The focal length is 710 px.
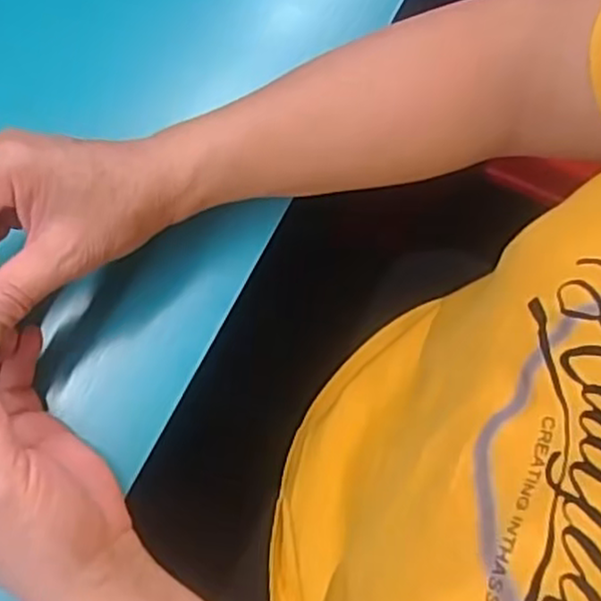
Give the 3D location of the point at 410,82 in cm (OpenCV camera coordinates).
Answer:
(5.1, -10.6, 34.0)

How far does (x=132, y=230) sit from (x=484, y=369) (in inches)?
6.28

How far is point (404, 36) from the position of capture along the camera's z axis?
351mm

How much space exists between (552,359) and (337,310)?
1.113ft

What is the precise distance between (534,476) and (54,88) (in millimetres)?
550

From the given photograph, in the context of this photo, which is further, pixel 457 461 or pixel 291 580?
pixel 291 580

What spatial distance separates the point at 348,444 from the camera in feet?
1.529

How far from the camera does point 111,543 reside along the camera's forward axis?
0.302m

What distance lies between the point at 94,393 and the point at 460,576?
0.617ft

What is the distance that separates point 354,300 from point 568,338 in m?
0.342

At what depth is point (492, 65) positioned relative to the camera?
0.339 metres

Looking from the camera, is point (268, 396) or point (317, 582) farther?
point (268, 396)

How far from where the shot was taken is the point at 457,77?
0.339m

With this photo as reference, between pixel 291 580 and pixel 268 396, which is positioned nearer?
pixel 291 580

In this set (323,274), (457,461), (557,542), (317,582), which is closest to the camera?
(557,542)

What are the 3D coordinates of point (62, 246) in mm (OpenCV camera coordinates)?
(-104, -24, 295)

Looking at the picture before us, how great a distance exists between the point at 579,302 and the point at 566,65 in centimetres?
12.9

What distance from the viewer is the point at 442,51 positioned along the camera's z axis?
0.340 metres

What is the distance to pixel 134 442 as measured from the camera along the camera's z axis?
349 mm

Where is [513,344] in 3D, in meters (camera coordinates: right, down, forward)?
(0.080, 0.014, 0.296)

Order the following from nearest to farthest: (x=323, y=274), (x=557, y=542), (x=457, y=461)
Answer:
1. (x=557, y=542)
2. (x=457, y=461)
3. (x=323, y=274)

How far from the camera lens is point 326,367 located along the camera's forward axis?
1.993 ft

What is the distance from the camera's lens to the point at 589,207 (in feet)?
1.018
